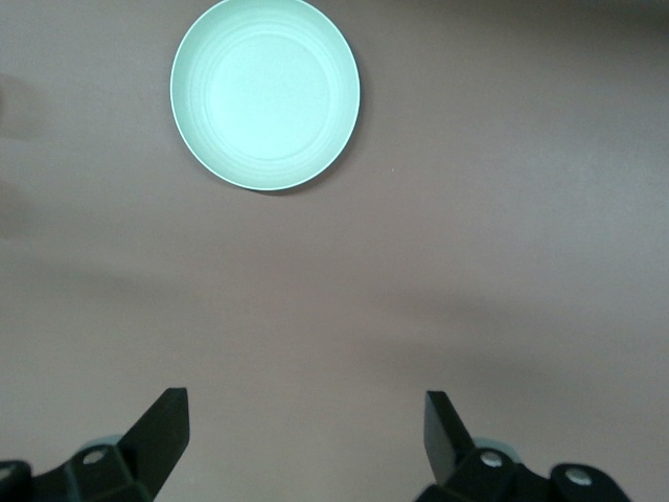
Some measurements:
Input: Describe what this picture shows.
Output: A pale mint-green plate sits on a plain greyish-beige surface, with two black gripper fingers open at the bottom of the view.
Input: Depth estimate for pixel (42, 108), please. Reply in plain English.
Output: Estimated at 51.2 centimetres.
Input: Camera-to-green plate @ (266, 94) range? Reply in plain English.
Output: Around 50.2 centimetres.
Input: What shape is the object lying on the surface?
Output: Round
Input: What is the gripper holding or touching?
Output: Nothing
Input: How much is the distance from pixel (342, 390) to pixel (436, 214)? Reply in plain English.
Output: About 27.4 centimetres, straight-line.
